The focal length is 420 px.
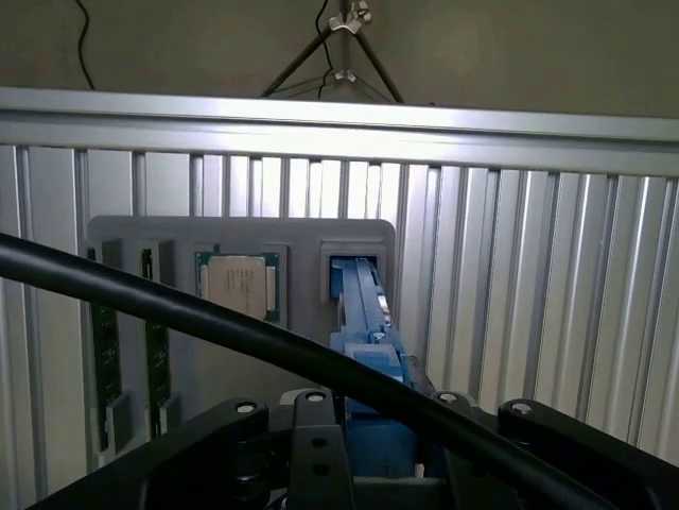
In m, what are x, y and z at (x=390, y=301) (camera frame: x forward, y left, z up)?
(0.288, -0.036, -0.029)

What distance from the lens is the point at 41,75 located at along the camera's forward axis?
1.083 m

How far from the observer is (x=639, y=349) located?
296 mm

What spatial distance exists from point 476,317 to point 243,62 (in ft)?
3.362

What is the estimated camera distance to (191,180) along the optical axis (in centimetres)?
28.2

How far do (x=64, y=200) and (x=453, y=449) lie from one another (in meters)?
0.300

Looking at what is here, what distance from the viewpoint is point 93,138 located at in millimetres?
278

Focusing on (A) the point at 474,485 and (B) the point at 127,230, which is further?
(B) the point at 127,230

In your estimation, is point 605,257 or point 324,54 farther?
point 324,54

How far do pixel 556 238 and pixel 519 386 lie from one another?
10.8 cm

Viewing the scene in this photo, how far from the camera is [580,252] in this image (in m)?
0.288

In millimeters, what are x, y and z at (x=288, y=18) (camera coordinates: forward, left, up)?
(1075, 133, 625)

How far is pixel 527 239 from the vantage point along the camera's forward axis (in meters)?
0.287

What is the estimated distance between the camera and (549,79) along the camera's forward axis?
110.4 cm

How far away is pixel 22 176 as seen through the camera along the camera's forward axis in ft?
0.926

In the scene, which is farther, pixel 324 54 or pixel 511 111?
pixel 324 54

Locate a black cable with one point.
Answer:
(212, 319)

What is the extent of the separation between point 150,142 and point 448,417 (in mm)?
268
